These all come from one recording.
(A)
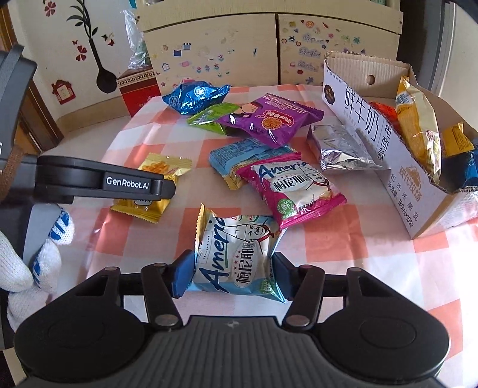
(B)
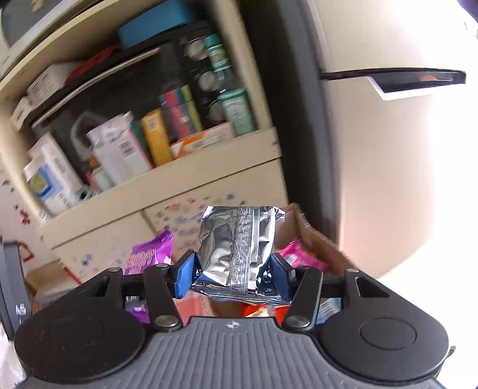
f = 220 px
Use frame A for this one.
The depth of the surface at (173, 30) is 32.3 centimetres.
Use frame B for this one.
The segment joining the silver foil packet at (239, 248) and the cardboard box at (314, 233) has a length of 22.8 centimetres.
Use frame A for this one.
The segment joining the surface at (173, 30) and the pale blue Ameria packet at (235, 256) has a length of 43.2 centimetres.
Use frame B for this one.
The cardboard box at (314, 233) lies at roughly 32.3 centimetres from the camera.
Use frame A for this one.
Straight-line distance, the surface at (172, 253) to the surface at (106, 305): 12.8 centimetres.
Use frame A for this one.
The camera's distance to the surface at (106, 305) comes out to 5.7 centimetres.
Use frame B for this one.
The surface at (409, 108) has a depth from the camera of 26.4 centimetres.
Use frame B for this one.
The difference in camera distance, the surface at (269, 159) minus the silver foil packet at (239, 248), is 25.3 centimetres.
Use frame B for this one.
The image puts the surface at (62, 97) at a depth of 29.8 centimetres.
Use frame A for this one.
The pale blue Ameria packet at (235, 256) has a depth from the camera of 13.0 centimetres.
